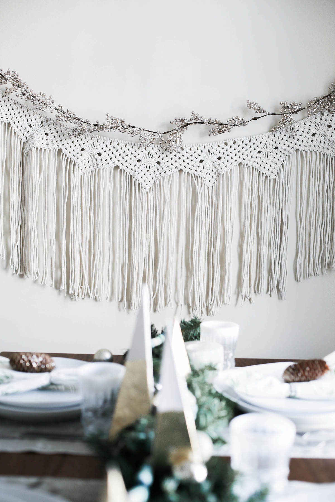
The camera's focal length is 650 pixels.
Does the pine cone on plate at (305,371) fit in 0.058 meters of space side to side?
Yes
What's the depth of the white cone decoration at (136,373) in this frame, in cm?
82.3 centimeters.
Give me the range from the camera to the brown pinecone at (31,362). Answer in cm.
The depth is 103.3 centimeters.
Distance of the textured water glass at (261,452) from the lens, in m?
It's roughly 0.735 meters from the lens.
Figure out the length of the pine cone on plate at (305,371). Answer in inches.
It's 2.8 inches long.
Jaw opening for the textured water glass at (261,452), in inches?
It measures about 2.6 inches.
